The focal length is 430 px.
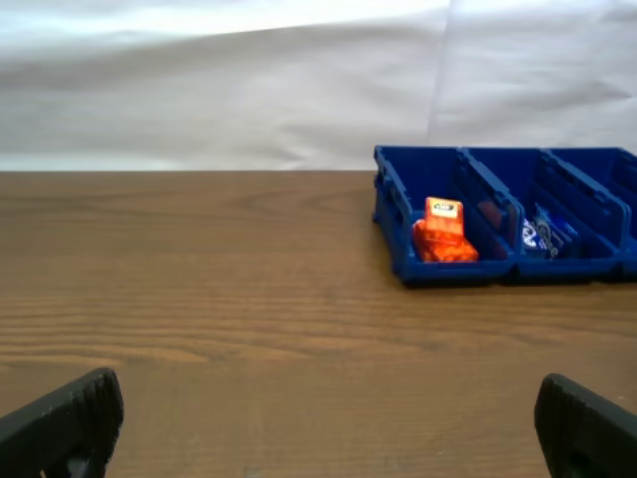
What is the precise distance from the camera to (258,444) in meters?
0.259

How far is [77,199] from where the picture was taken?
517 millimetres

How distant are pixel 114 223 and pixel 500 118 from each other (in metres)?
0.514

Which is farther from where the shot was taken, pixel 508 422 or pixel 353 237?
pixel 353 237

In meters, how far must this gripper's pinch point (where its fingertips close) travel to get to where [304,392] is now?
0.208

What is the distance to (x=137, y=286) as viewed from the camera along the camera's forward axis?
0.382 m

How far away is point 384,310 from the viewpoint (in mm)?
368

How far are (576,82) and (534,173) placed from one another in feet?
0.624

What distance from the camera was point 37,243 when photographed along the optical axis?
0.432 m

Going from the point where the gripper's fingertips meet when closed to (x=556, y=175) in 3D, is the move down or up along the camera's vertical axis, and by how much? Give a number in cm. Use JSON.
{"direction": "up", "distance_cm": 10.3}

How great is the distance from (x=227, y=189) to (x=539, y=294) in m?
0.377

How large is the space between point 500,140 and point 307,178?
282 millimetres

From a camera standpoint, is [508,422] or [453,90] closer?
[508,422]

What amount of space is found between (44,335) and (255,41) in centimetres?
39.6

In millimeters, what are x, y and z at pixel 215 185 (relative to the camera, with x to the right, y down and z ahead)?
(-135, -71, 566)

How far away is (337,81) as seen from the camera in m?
0.554

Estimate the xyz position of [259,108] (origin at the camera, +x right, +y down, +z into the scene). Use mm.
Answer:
(-78, -172, 567)

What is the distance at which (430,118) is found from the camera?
0.586 m

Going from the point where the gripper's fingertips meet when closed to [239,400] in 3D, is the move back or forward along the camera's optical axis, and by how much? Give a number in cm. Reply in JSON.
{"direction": "forward", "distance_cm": 18.9}

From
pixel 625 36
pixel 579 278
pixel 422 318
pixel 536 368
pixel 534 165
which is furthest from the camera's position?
pixel 625 36

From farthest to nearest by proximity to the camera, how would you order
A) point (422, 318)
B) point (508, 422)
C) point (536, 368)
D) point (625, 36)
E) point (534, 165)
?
1. point (625, 36)
2. point (534, 165)
3. point (422, 318)
4. point (536, 368)
5. point (508, 422)

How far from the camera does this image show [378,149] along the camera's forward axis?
1.526ft

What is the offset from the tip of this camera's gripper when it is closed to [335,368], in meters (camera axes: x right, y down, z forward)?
(0.012, 0.058, 0.215)

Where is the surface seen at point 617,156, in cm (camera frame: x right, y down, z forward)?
(34.1, -9.4, 48.5)

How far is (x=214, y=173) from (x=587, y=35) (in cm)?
51.9

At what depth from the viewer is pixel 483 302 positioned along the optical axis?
1.253ft

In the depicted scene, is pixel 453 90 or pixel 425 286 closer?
pixel 425 286
